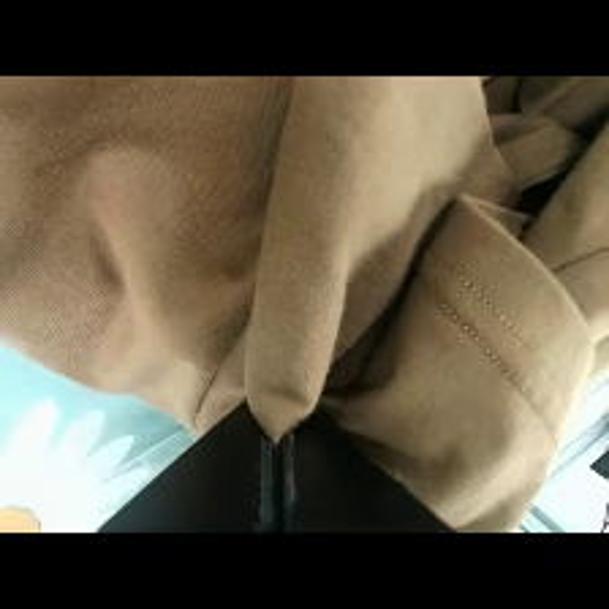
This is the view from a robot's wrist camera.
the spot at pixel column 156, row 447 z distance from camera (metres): 0.241
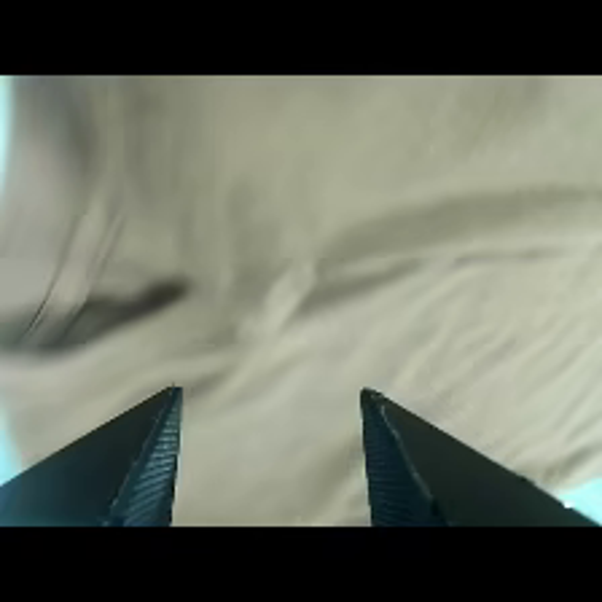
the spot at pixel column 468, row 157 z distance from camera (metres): 0.235
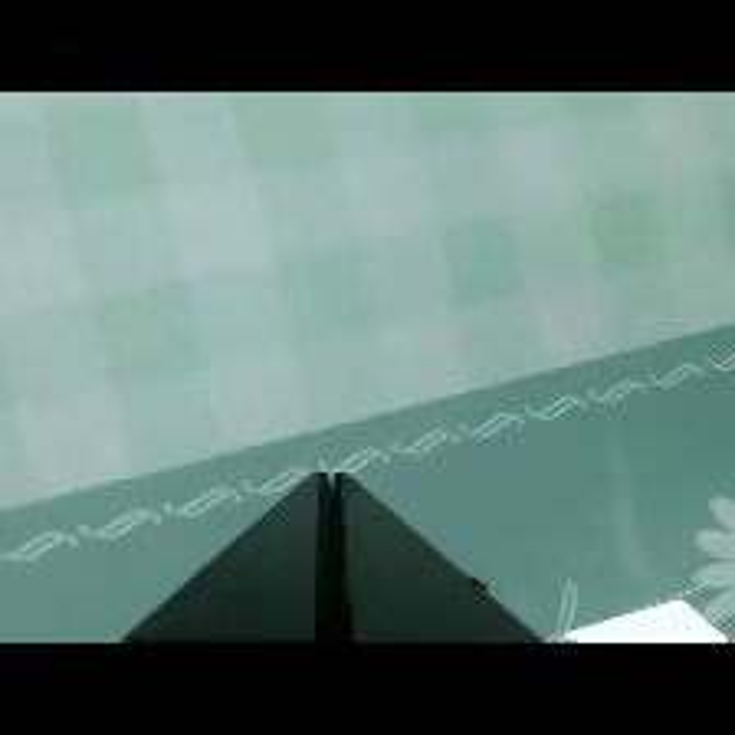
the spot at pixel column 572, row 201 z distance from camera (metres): 0.379
